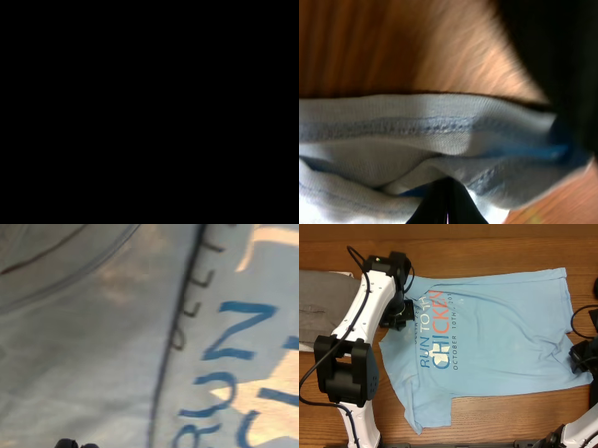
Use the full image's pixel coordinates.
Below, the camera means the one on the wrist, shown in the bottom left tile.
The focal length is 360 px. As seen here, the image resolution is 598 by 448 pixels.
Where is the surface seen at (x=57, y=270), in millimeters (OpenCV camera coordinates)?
(-42, -30, 158)

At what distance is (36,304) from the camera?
0.548 ft

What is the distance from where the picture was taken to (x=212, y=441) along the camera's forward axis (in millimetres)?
230

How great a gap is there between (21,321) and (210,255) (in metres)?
0.095

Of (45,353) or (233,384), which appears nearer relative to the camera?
(45,353)

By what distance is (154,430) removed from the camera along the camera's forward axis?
0.220 metres

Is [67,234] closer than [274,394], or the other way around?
[67,234]

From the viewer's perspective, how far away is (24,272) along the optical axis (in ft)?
0.517

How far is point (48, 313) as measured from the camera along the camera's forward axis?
171 millimetres

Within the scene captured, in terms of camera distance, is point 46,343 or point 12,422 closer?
point 46,343

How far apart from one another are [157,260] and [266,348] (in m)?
0.074

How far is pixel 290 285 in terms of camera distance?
17.3 cm

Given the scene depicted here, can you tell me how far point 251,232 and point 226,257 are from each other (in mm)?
14

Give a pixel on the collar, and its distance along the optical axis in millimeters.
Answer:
(2, 265), 154 millimeters

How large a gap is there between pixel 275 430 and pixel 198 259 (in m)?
0.122

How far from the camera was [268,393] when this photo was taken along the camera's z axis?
21.1 cm

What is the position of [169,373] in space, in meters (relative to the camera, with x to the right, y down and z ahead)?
(0.009, 0.020, 0.196)

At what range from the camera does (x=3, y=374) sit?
0.189 m
